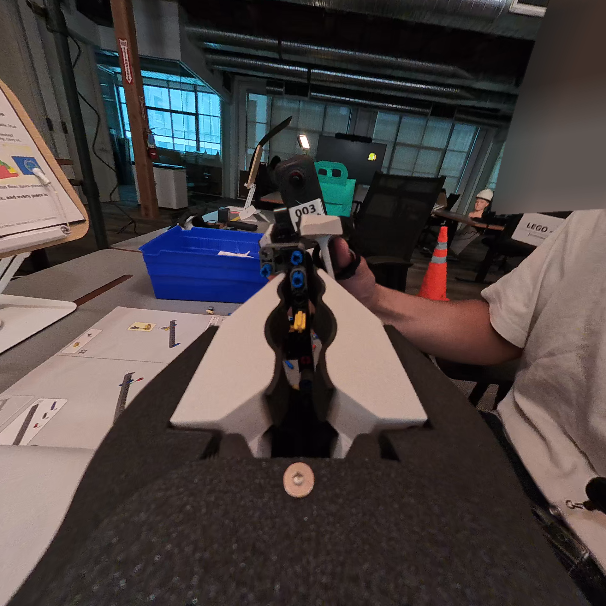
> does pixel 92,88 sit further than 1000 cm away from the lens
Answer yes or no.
No
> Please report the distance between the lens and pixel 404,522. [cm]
Estimated at 4.4 cm.
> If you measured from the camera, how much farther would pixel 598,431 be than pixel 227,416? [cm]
I'd say 19.4 cm.
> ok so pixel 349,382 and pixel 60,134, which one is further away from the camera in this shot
Pixel 60,134, it's more distant.
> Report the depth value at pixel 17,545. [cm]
Its depth is about 16.5 cm.
